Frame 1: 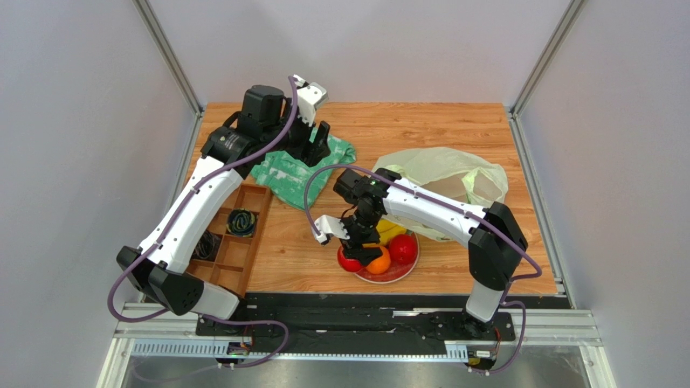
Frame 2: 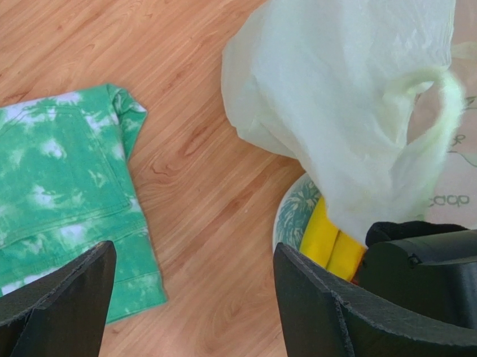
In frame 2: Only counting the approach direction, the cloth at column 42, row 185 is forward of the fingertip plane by 21.3 centimeters.
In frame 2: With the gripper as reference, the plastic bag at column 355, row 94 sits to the right.
